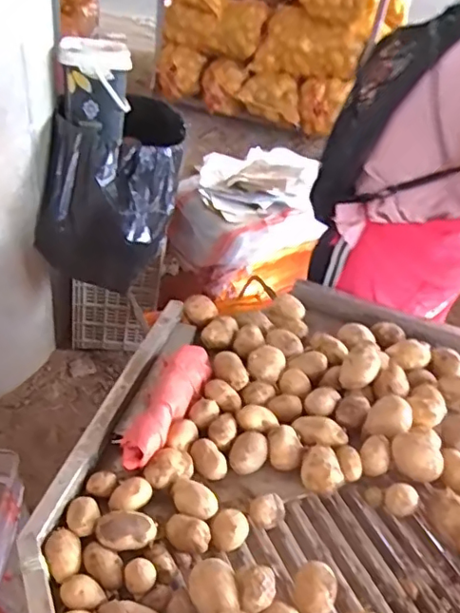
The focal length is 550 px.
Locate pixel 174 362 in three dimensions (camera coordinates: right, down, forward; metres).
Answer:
(-0.095, 0.098, 0.913)

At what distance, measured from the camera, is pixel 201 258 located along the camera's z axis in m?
1.872

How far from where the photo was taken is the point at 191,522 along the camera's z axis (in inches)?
26.83

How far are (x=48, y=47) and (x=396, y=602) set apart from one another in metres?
1.475

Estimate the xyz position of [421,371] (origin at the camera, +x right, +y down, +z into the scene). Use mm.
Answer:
(335, 123, 1017)

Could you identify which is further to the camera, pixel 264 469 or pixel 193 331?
pixel 193 331

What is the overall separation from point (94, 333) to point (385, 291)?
45.69 inches

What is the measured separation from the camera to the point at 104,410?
0.806 meters

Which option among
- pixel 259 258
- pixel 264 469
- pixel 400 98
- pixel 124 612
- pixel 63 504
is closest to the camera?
pixel 124 612

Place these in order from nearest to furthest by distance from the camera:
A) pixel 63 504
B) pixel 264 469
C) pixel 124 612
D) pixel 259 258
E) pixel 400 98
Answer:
pixel 124 612
pixel 63 504
pixel 264 469
pixel 400 98
pixel 259 258

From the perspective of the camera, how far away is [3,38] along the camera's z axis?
1305 mm

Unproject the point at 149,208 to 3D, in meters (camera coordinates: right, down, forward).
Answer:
(-0.236, -0.265, 1.619)

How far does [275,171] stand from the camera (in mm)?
2198

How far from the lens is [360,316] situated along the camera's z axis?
1134 mm

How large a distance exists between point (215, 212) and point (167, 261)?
1.674ft

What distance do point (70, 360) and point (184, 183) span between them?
76.5cm

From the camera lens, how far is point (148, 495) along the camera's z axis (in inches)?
28.41

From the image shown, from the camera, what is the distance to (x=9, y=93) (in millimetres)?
1313

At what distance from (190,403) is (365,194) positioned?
0.544 metres

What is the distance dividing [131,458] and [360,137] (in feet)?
2.313

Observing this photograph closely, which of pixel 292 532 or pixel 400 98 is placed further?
pixel 400 98

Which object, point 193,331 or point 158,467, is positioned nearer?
point 158,467

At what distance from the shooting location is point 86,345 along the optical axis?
202.7 cm
